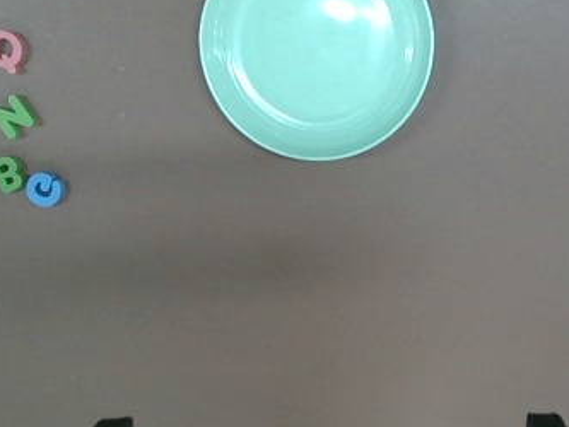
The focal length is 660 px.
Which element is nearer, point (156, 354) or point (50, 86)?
point (50, 86)

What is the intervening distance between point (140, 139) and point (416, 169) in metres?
0.25

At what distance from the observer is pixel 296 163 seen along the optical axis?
60.6 cm

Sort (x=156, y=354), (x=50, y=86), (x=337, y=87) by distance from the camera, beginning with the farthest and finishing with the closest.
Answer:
(x=156, y=354) > (x=50, y=86) > (x=337, y=87)

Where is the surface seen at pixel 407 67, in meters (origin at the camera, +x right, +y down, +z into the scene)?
(0.108, -0.128, 0.565)

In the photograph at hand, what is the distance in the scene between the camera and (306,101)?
58.7 cm

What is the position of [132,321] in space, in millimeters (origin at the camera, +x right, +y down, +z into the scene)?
(-144, 104, 666)

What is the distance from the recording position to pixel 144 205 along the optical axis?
0.64m

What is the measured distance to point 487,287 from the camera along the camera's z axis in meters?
0.61

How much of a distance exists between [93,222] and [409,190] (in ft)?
0.97

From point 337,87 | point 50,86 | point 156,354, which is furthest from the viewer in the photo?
point 156,354

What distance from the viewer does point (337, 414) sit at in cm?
65.9

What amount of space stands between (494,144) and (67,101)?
0.39 metres

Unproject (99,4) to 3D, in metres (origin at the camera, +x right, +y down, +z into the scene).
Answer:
(-0.160, -0.184, 0.598)

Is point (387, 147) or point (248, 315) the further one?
point (248, 315)

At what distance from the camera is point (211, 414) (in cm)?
67.7

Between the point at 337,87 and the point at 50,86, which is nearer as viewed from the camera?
the point at 337,87

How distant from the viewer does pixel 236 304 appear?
0.65 meters

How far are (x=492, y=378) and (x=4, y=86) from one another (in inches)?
20.88

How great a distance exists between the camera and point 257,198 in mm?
619

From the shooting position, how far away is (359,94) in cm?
58.0

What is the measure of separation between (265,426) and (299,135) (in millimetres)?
294

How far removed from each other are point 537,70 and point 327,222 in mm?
234
